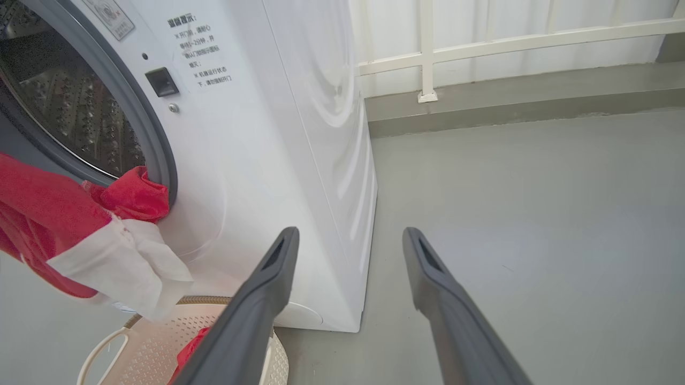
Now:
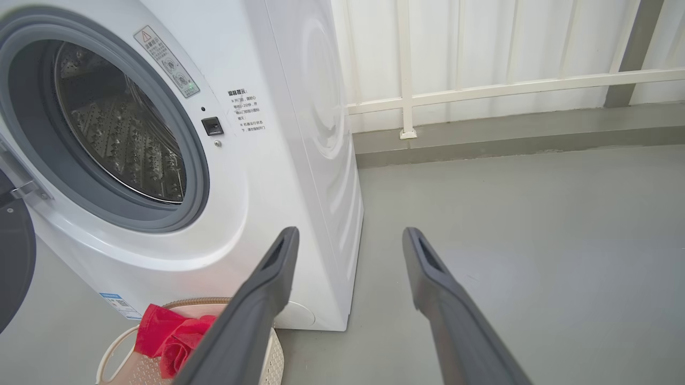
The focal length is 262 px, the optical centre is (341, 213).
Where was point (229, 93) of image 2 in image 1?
[170, 23]
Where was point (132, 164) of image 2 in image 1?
[108, 143]
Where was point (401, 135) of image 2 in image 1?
[420, 98]
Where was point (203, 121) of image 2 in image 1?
[148, 75]
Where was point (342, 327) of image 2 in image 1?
[354, 328]
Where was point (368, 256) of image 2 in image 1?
[383, 241]
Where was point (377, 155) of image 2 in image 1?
[391, 122]
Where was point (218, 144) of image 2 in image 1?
[175, 109]
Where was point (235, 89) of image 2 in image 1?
[177, 15]
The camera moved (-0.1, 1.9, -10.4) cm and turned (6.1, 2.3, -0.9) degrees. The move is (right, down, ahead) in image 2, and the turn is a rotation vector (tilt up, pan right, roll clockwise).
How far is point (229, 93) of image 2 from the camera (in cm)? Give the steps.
Match in image 1: (170, 23)
Lens distortion: too large to triangulate
Depth ≈ 29.3 cm
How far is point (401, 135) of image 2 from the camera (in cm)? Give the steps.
Match in image 1: (420, 98)
Lens distortion: small
With the camera's turn undone = (420, 98) rotated by (-6.1, -2.3, 0.9) degrees = (407, 132)
Shift in x = 407 − 401 = 6 px, too small to triangulate
Depth ≈ 124.9 cm
